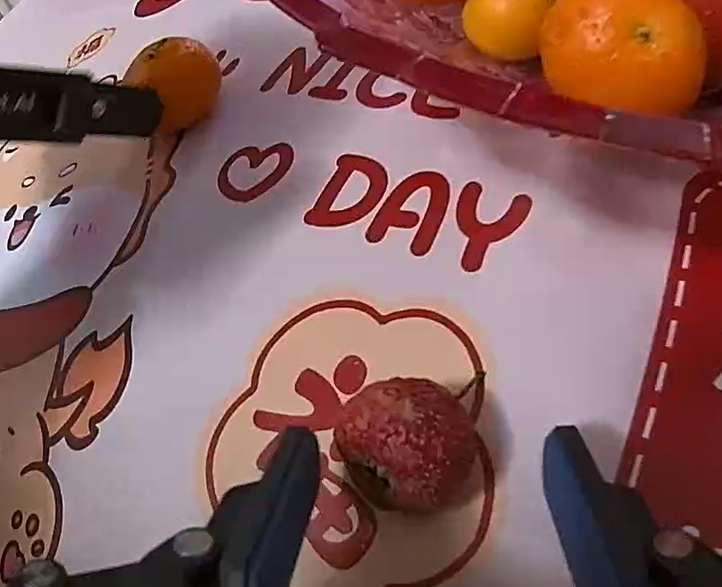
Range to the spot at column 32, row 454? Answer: 6.5 inches
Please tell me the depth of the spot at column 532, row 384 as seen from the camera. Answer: 5.3 inches
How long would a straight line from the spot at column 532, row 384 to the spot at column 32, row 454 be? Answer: 6.7 inches
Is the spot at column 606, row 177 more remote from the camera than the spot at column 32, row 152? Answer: no
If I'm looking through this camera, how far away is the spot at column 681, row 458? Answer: 4.5 inches
